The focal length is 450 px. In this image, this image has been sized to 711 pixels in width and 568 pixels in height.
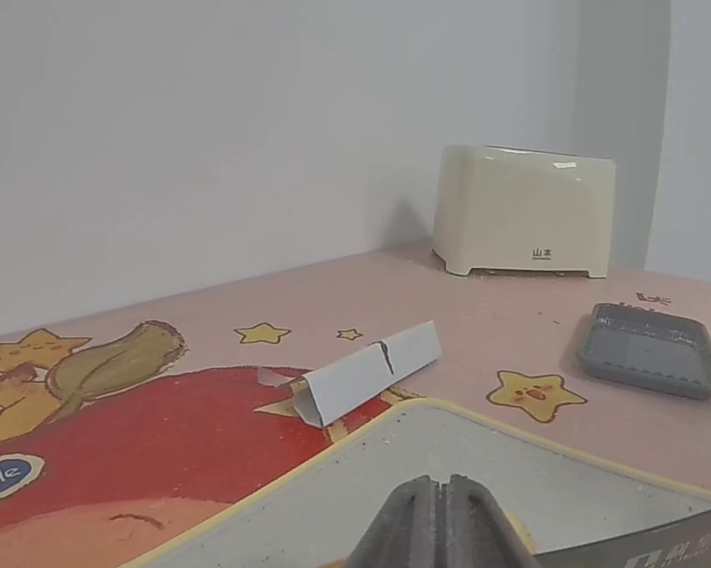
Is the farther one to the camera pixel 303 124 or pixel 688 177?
pixel 688 177

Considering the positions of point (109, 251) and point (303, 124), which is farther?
point (303, 124)

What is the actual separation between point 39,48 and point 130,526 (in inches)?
13.10

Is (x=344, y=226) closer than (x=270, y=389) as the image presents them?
No

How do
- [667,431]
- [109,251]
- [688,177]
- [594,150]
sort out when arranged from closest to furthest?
[667,431]
[109,251]
[688,177]
[594,150]

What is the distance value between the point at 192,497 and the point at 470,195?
435mm

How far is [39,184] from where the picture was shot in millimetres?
314

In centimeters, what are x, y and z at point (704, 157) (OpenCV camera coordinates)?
(95.7, -34.6, 99.4)

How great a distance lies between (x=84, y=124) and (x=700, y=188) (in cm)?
137.5

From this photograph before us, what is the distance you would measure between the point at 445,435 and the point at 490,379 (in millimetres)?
77

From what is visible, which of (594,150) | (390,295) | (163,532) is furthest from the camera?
(594,150)

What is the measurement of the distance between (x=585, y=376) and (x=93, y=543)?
29.2 centimetres

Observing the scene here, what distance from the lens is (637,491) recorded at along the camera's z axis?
0.557 feet

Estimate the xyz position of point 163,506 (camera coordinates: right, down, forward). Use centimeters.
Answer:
(-8.0, 9.0, 17.2)

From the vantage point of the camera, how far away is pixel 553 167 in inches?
19.76

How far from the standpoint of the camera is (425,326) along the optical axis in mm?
302

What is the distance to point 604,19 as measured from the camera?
112.7 cm

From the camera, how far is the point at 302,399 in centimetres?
24.2

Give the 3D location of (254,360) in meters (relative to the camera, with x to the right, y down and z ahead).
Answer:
(-0.068, 0.052, 0.307)

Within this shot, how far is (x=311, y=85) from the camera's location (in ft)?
1.649

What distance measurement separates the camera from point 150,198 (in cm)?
38.8

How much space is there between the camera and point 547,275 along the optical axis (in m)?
0.548

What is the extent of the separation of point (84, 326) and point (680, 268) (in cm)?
138.5
